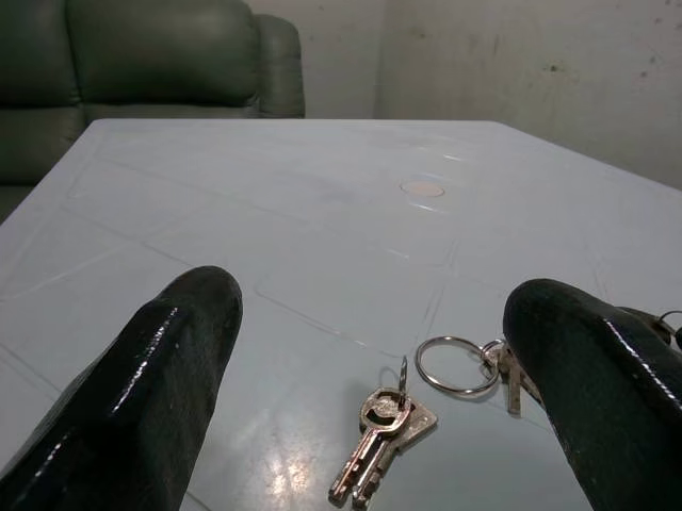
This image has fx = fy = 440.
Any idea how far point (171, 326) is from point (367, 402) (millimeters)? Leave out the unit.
142
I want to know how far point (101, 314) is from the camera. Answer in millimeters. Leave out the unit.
242
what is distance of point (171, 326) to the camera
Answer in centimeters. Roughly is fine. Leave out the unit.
7
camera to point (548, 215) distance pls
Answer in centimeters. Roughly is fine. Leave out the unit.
45
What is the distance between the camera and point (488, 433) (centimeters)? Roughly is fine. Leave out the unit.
19
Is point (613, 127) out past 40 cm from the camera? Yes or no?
yes
